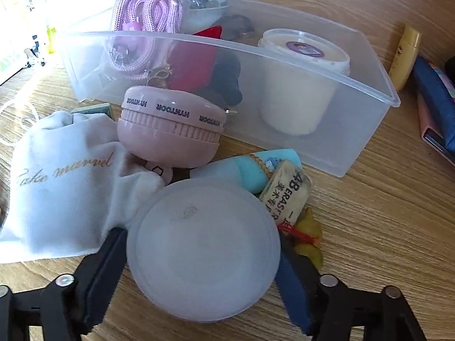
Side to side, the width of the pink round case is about 0.04 metres.
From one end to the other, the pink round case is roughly 0.06 metres.
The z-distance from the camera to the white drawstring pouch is 0.11 metres.
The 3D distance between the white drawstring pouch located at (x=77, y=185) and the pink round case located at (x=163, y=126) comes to 0.05 metres.
